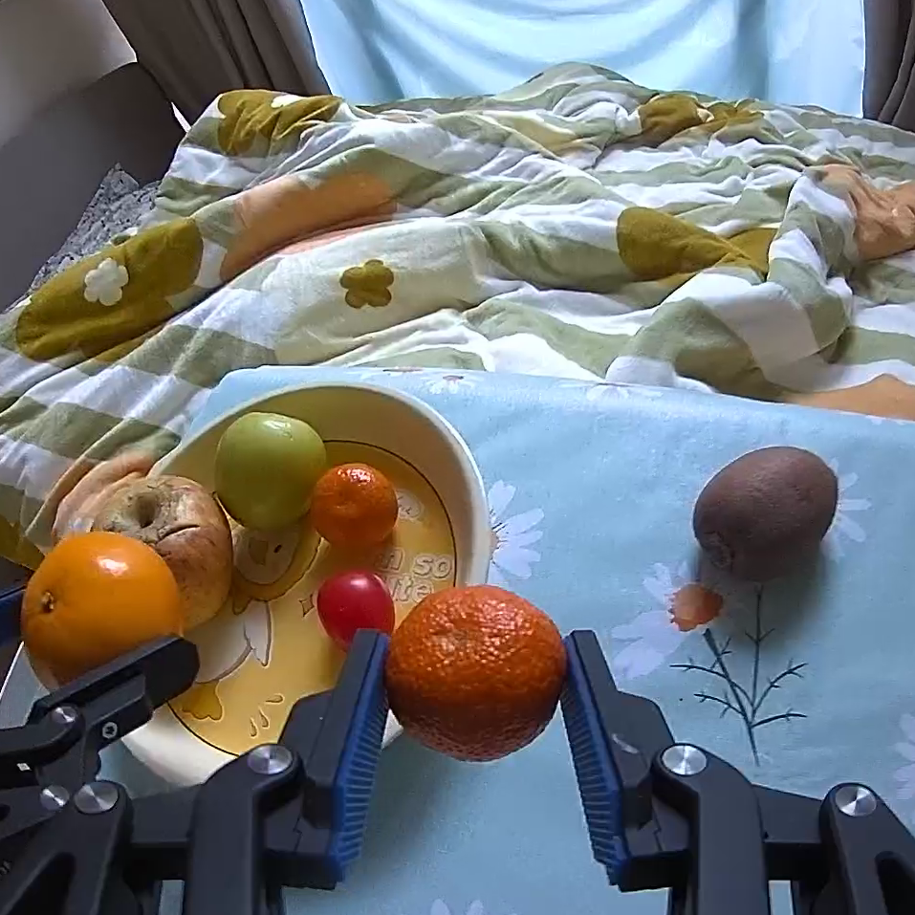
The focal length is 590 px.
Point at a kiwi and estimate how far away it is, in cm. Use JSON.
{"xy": [764, 512], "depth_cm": 19.8}
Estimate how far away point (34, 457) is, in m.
0.663
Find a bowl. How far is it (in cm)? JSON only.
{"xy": [458, 463], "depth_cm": 24.1}
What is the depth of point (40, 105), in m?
0.843
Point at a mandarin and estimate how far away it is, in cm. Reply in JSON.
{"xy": [478, 673], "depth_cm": 10.2}
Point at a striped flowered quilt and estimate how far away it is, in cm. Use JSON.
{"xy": [563, 232], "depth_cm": 62.2}
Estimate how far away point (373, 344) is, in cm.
65.4
